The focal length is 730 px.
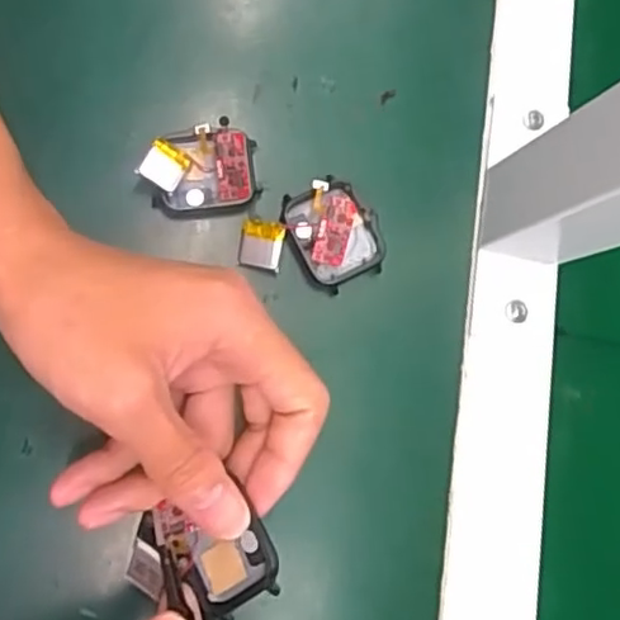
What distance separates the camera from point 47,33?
32.5cm

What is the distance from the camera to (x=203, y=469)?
260mm

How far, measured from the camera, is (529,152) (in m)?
0.312

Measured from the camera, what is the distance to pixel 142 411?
9.43 inches

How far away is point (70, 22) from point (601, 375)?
304mm

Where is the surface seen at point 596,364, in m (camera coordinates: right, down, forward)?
(0.132, 0.023, 0.362)

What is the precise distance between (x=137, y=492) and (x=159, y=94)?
17.7 centimetres

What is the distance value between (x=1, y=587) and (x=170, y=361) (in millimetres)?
129

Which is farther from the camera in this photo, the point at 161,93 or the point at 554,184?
the point at 161,93

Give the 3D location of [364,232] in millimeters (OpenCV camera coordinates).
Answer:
(24, -36, 334)

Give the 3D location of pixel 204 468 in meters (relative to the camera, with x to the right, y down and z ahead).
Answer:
(-0.037, 0.054, 0.261)

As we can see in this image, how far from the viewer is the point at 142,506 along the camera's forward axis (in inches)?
10.85

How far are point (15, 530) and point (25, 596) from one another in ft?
0.083

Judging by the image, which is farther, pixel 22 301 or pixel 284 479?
pixel 284 479

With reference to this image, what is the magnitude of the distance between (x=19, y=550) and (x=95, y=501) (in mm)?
62

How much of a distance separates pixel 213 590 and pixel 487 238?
184 millimetres

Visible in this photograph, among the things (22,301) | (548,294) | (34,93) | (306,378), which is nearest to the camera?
(22,301)

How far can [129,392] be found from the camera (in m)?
0.237

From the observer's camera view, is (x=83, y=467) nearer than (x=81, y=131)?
Yes

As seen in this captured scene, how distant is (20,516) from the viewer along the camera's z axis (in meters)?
0.305

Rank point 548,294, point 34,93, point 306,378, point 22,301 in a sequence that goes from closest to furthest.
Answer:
1. point 22,301
2. point 306,378
3. point 34,93
4. point 548,294

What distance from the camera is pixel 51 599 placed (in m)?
0.306

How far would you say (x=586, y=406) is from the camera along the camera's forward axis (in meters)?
0.358
